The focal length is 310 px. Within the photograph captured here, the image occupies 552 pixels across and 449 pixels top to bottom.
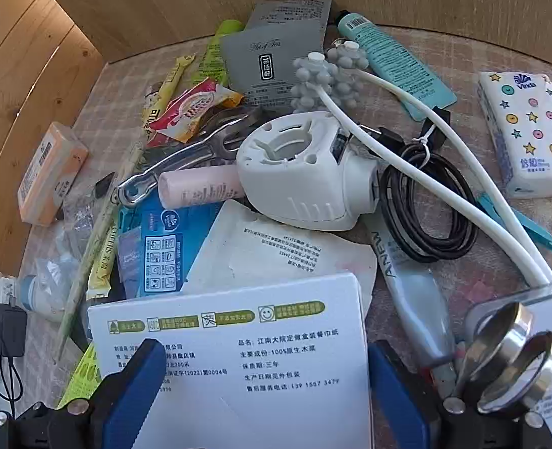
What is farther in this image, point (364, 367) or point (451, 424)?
point (364, 367)

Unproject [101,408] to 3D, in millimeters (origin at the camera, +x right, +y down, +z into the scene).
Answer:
(-48, 49, 64)

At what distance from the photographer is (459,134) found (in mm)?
160

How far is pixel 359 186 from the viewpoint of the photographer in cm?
13.9

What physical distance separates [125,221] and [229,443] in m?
0.163

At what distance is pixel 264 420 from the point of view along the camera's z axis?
104 millimetres

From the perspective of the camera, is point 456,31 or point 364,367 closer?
point 364,367

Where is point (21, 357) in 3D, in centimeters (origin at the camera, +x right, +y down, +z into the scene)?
(-35.3, 17.2, 29.1)

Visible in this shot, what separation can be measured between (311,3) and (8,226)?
18.34 inches

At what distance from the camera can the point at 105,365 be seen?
118 millimetres

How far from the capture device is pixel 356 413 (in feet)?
0.324

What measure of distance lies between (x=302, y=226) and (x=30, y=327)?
1.251 ft

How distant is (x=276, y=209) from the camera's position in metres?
0.154

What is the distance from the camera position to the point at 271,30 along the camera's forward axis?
180 millimetres

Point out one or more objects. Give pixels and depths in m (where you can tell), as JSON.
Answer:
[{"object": "Vinda tissue pack", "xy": [531, 135]}, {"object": "black cable coil", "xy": [425, 206]}, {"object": "grey sachet", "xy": [274, 59], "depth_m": 0.186}]

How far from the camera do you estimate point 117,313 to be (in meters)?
0.119

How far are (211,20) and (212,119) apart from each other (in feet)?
0.529

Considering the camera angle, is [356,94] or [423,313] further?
[356,94]
